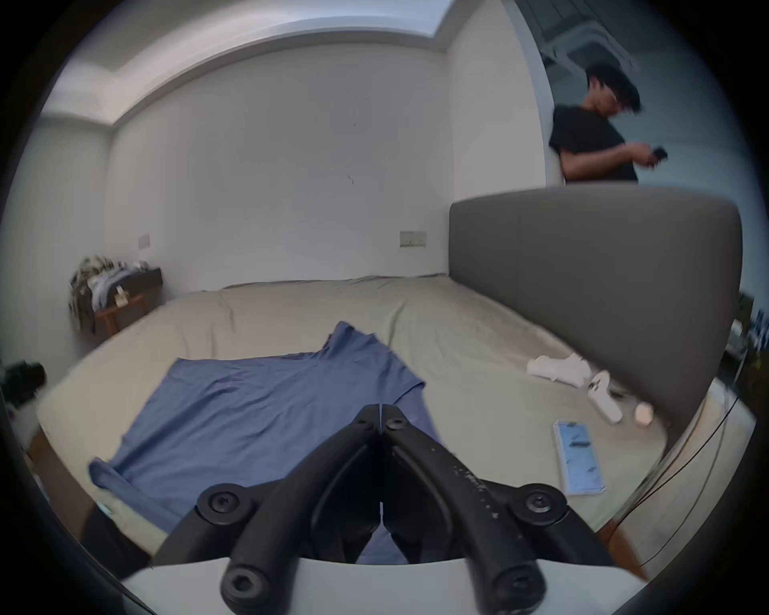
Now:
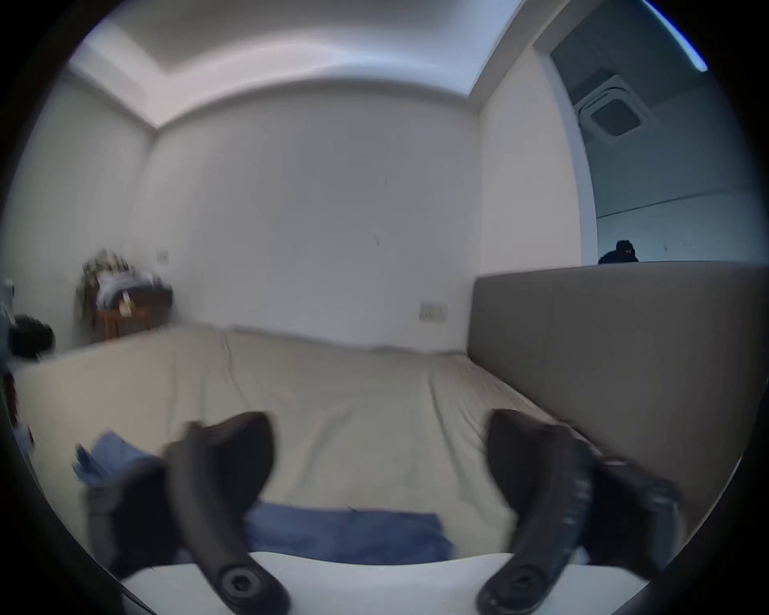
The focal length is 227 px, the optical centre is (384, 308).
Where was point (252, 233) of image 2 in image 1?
[228, 194]
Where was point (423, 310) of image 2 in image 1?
[403, 239]
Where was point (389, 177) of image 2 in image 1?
[356, 118]
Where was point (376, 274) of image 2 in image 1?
[354, 210]
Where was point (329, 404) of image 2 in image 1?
[326, 329]
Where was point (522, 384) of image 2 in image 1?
[499, 297]
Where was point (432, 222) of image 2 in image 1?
[403, 155]
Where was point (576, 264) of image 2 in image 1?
[541, 186]
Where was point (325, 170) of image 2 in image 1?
[291, 120]
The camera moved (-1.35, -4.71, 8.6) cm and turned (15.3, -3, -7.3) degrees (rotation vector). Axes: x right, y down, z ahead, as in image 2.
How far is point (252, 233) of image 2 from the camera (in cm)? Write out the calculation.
In image 1: (228, 194)
Lens distortion: too large to triangulate
Depth ~ 132.2 cm
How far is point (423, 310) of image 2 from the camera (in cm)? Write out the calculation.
In image 1: (403, 239)
Lens distortion: small
Corrected for the turn = (403, 239) rotated by (-15.3, 3, 7.3) degrees = (419, 305)
Disparity in y = 305 - 310 = -5 px, too small to triangulate
Depth ~ 141.9 cm
